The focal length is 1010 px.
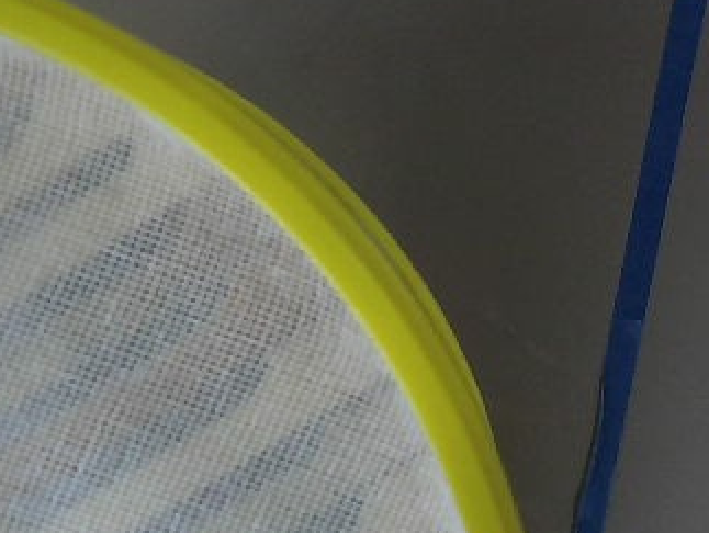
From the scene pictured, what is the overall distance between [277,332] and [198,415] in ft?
0.066

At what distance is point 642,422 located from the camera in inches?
12.23

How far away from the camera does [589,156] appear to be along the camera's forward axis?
0.997ft

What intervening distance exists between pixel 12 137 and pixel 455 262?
17.0 cm

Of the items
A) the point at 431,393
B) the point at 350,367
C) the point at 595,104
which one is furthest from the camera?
the point at 595,104

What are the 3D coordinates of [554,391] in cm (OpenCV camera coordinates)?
(6.2, 3.9, 31.2)

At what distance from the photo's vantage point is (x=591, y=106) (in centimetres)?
30.2

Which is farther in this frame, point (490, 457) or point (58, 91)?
point (58, 91)

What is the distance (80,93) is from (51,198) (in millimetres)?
18

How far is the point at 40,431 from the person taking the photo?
174 mm

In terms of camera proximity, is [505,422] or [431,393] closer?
[431,393]

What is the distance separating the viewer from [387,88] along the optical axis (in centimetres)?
30.8

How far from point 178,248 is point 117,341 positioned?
19 mm

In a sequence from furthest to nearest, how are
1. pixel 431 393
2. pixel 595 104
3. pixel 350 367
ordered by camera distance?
pixel 595 104 > pixel 350 367 > pixel 431 393

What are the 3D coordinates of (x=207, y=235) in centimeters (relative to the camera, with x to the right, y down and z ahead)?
(-2.3, -0.5, 16.2)

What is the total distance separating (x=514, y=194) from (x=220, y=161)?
0.608 ft

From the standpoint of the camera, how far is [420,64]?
1.005ft

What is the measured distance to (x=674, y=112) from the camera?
0.300m

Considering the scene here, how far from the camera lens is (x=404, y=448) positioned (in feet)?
0.521

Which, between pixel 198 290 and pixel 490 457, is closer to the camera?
pixel 490 457

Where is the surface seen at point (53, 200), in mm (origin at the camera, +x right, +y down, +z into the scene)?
(-48, -10, 166)

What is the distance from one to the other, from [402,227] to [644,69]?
0.286 feet

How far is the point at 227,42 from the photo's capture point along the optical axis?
31.1cm
